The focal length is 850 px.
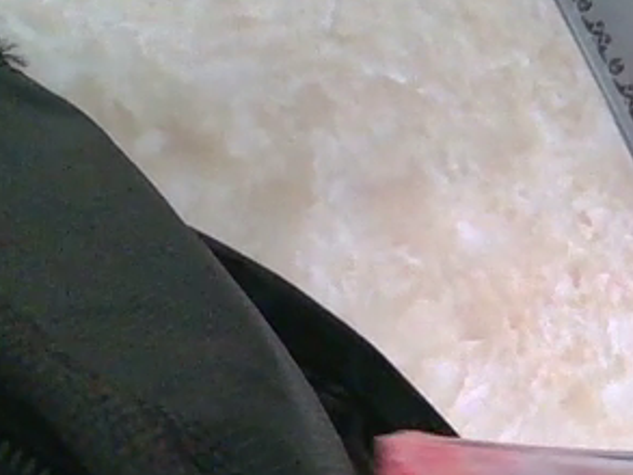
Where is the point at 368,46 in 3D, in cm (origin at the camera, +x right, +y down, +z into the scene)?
(3.3, -11.8, 54.6)

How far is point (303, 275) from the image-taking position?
46.4 cm

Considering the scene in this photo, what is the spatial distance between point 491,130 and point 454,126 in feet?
0.104

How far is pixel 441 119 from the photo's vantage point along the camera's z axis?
0.555 meters

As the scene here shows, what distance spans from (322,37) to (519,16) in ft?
0.586

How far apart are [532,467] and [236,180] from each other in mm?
296

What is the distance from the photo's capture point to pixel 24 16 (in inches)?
17.40

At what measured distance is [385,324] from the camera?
1.568 ft

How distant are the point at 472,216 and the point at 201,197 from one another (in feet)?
0.588

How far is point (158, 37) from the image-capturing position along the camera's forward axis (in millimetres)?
475

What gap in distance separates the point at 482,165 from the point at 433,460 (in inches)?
14.98

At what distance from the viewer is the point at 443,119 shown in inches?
21.90

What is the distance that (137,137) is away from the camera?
44.7cm

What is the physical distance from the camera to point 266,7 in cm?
51.8

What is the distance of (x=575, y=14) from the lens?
71.0 centimetres

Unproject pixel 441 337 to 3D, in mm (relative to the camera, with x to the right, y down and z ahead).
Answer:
(74, 59, 493)

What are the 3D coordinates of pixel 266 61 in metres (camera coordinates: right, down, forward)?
(-0.027, -0.099, 0.504)
